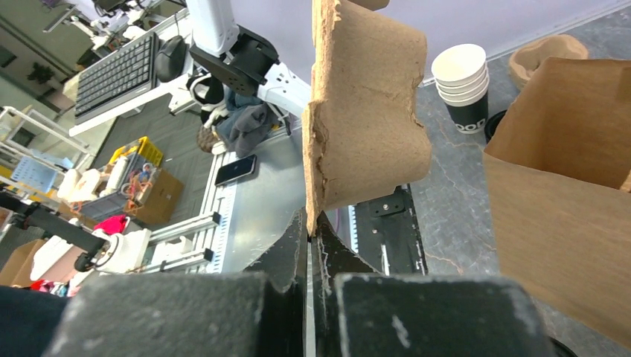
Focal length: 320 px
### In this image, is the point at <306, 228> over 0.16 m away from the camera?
no

